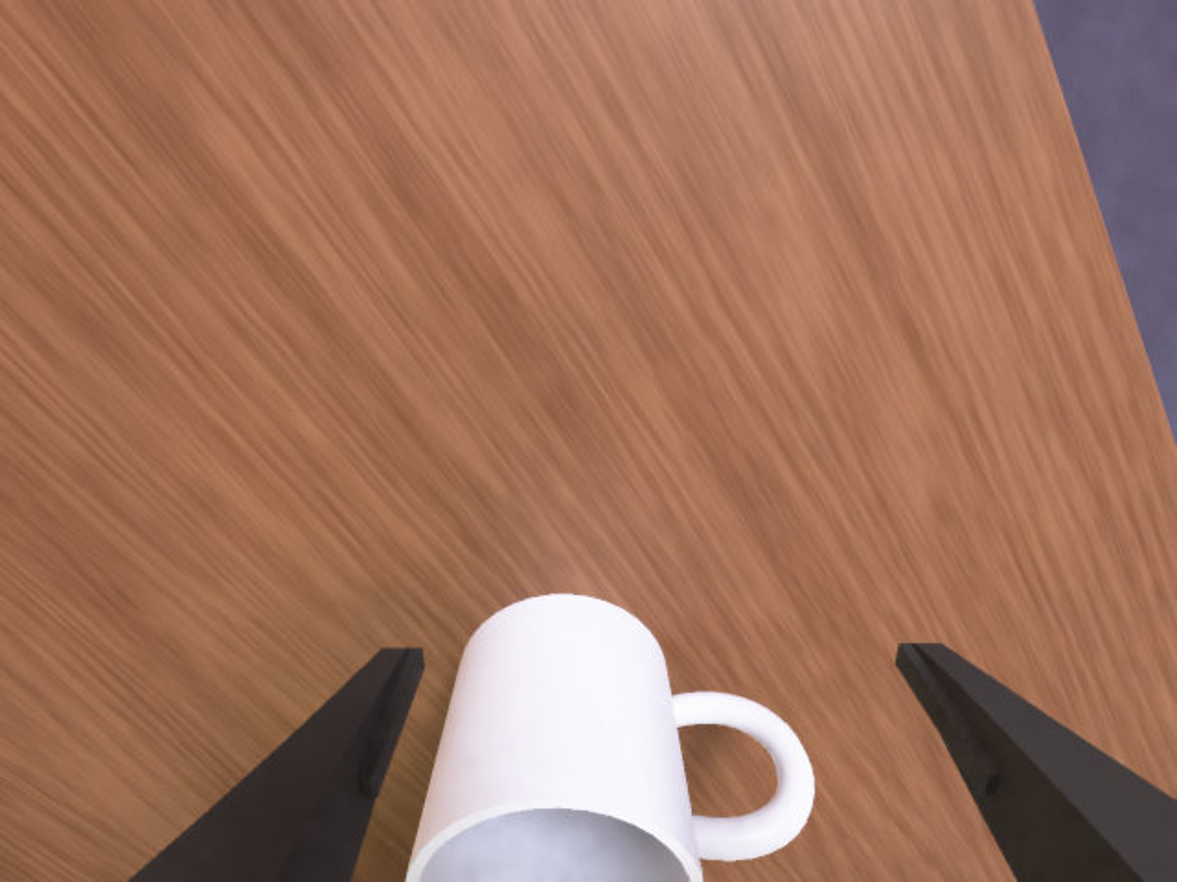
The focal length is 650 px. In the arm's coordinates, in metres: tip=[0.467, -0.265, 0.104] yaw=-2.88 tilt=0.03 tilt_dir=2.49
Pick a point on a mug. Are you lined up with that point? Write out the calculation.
Mug: at (585, 745)
Going straight down, the gripper lands at: (626, 455)
Gap right in the image ~ -0.014 m
Gap up in the image ~ -0.052 m
Image right, in the arm's axes = (cos(yaw), sin(yaw)) = (cos(-2.88), sin(-2.88)) = (-0.966, -0.259)
Image up, in the arm's axes = (-sin(yaw), cos(yaw)) = (0.259, -0.966)
Move = gap right * image right + gap up * image up = -0.014 * (-0.966, -0.259) + (-0.052) * (0.259, -0.966) = (0.000, 0.054) m
New position = tip + move = (0.467, -0.265) + (0.000, 0.054) = (0.467, -0.211) m
Length of the move = sqrt(0.000**2 + 0.054**2) = 0.054 m
Lined up (within 0.02 m)? 0.054 >= 0.02, so no
